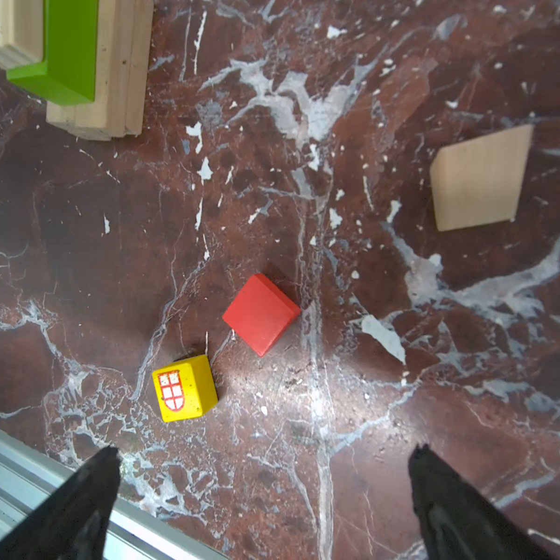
The yellow patterned cube near (184,388) vs. the tan wedge-like block near (479,176): which is closer to the gripper fingertips?

The yellow patterned cube

From the gripper's fingertips, which is farther away: the red cube near (261,313) or the lime-green bar?

The lime-green bar

